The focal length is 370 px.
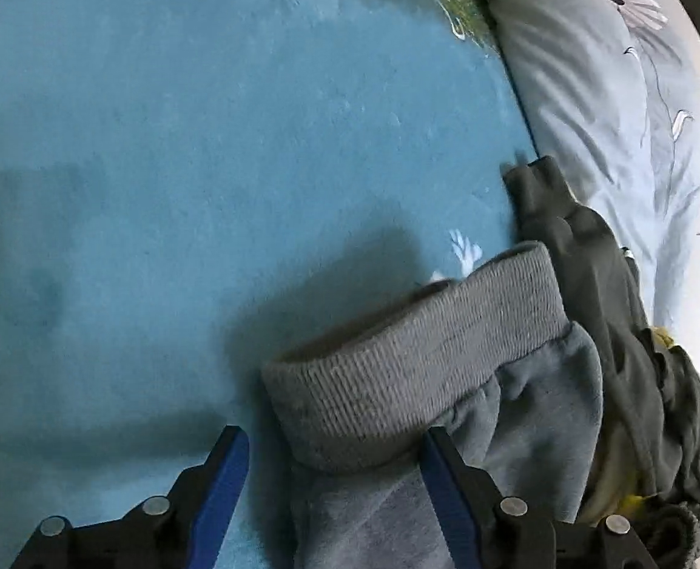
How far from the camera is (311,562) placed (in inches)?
4.13

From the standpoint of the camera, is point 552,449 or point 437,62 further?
point 437,62

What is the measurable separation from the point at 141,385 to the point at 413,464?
3.59 inches

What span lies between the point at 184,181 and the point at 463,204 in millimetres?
161

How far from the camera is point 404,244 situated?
174mm

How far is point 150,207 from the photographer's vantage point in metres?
0.10

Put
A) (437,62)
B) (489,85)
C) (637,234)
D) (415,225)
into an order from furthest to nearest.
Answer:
(637,234), (489,85), (437,62), (415,225)

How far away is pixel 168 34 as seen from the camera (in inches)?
4.15

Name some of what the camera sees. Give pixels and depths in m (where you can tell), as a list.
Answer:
- grey sweatpants [420, 443]: 0.113 m
- thick ribbed cuff [415, 358]: 0.114 m
- teal blanket [141, 150]: 0.099 m
- pale blue floral quilt [597, 59]

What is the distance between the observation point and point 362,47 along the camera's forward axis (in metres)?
0.17

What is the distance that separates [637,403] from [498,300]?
186 millimetres

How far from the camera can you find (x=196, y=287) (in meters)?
0.11

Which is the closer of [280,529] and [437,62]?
[280,529]

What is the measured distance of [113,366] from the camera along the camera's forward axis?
0.290 feet

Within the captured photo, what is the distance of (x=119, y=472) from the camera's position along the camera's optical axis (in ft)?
0.27

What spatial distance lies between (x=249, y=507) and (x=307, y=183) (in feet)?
0.41

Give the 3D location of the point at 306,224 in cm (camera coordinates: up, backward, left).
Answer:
(2.3, -13.8, 1.6)

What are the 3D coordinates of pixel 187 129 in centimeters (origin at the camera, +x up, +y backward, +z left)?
(5.5, -11.0, 5.4)
